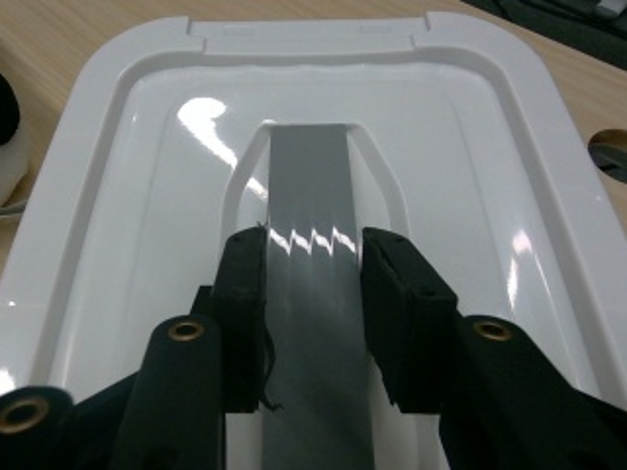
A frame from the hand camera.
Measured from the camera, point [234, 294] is 3 in away.
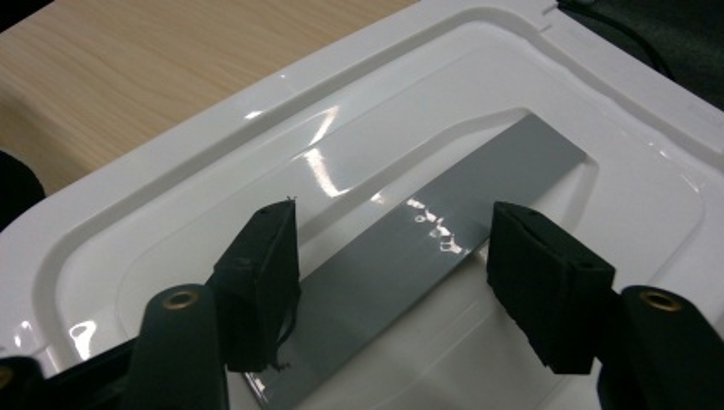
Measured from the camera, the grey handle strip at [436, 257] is 5 in away.
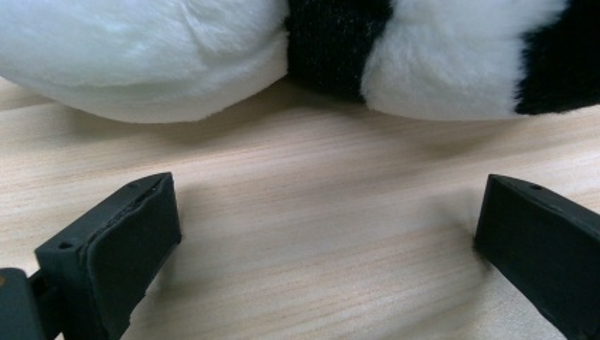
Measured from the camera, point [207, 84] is 3 in away.
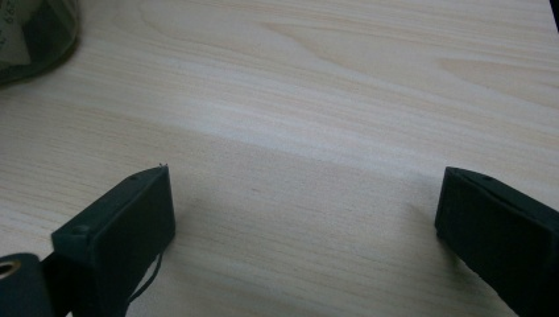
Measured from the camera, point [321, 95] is 5 in away.
